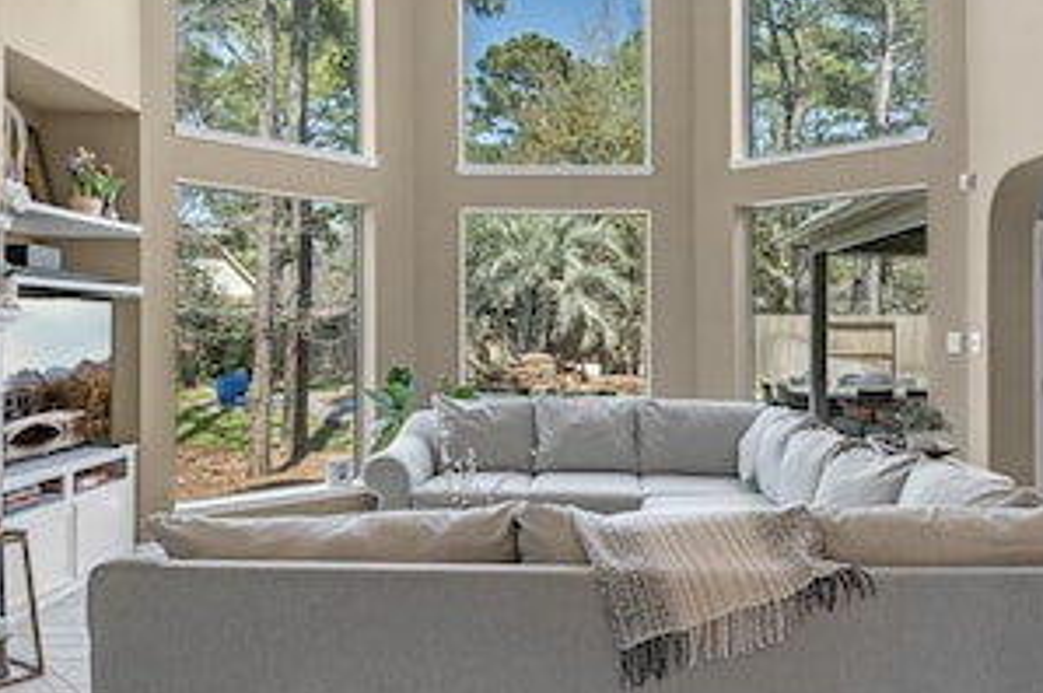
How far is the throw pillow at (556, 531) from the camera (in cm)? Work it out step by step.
Opposite edges: (515, 535), (580, 534)
Actual size: about 14.6 cm
Size in pixels = sqrt((580 - 515)^2 + (535 - 534)^2) = 65 px
Focal length: about 1120 px
Distance from the camera = focal length * actual size / size in pixels = 1120 * 14.6 / 65 = 251.6 cm
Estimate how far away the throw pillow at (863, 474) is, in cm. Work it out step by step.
Opposite edges: (811, 505), (915, 458)
Actual size: about 37.4 cm
Size in pixels = sqrt((915 - 811)^2 + (505 - 458)^2) = 114 px
Distance from the camera = focal length * actual size / size in pixels = 1120 * 37.4 / 114 = 367.4 cm
